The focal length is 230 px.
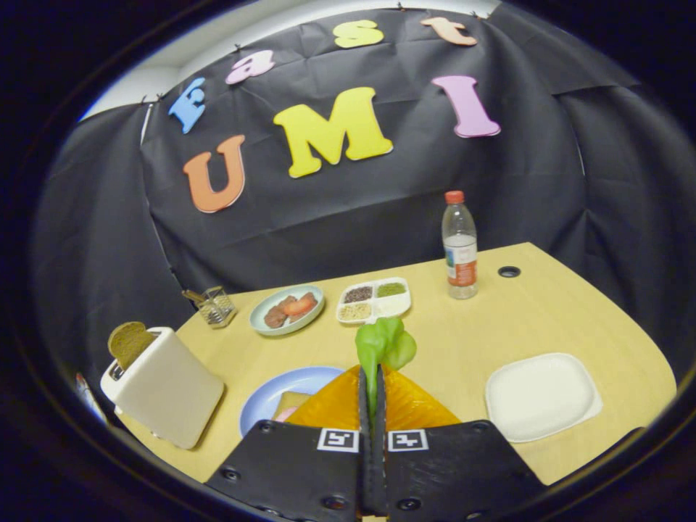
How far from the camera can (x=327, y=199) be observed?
75.7 centimetres

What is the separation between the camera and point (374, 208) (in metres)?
0.746

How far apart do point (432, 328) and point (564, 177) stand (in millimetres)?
827

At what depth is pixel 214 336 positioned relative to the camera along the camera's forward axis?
567mm

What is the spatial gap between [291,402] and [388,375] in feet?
0.608

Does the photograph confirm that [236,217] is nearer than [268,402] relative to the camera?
No

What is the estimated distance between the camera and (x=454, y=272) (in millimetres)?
416

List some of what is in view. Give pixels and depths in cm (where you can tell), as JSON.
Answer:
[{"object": "white tray", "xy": [540, 396], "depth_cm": 15.1}, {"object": "brown bread slice", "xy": [128, 343]}, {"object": "light wooden table", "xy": [491, 333], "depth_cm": 30.4}, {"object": "water bottle", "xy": [459, 246]}, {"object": "divided dish", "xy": [375, 299], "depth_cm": 50.4}, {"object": "blue plate", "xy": [273, 396], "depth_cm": 28.6}]

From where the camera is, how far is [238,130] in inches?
26.99

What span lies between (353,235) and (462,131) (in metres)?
0.562

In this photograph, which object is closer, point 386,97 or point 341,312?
point 341,312

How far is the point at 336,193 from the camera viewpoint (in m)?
0.746

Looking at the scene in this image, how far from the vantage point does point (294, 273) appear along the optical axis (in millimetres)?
876

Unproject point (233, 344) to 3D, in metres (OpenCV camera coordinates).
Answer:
(-0.299, 0.234, 0.503)

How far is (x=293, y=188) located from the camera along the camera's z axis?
0.758 meters

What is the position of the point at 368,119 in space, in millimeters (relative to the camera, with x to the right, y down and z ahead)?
(47, -537, 632)

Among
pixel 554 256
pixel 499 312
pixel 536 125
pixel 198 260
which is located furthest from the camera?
pixel 198 260

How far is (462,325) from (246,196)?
82.8 cm
